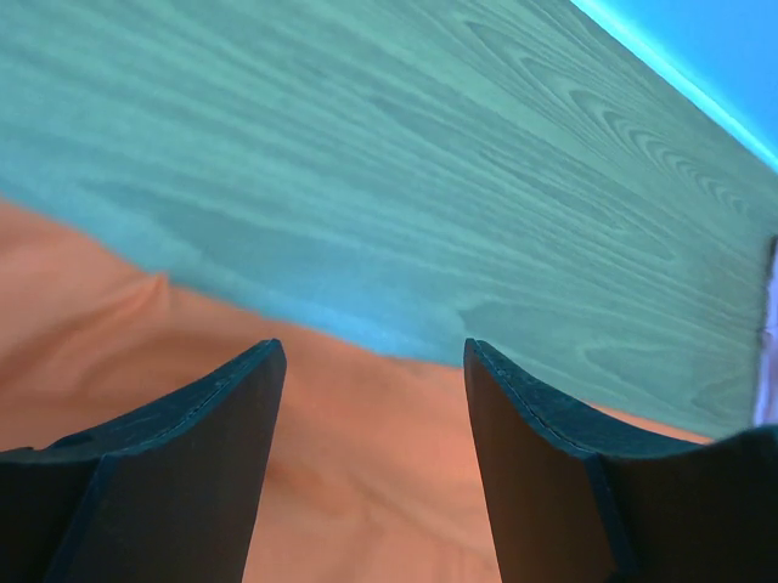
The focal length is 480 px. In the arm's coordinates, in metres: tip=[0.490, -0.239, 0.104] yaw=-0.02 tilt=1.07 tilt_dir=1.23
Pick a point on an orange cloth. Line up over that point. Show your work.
Orange cloth: pixel (373, 497)
Spot straight below the gripper: (304, 349)
Gap right in the image ≈ 0.034 m
Gap up in the image ≈ -0.068 m
Image right, in the arm's axes = (cos(yaw), sin(yaw)) = (cos(-0.02), sin(-0.02)) = (1.000, -0.020)
Image up, in the arm's axes = (-sin(yaw), cos(yaw)) = (0.020, 1.000)
Move = gap right × image right + gap up × image up = 0.034 × (1.000, -0.020) + (-0.068) × (0.020, 1.000) = (0.033, -0.069) m
New position = tip + move = (0.490, -0.239) + (0.033, -0.069) = (0.523, -0.308) m
Distance to move = √(0.033² + (-0.069)²) = 0.076 m
Lined up before moving (within 0.02 m)? 0.076 ≥ 0.02, so no
